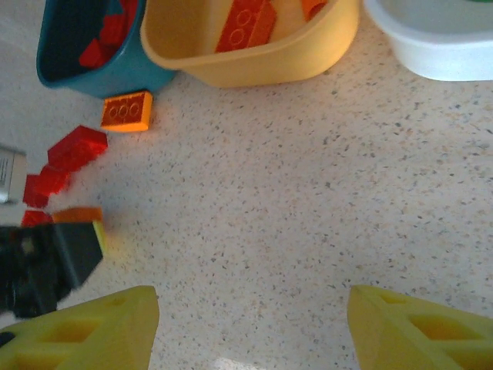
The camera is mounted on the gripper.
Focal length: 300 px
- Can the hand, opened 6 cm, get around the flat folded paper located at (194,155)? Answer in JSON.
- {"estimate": null}
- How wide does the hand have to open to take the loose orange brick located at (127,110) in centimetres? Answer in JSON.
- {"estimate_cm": 3.6}
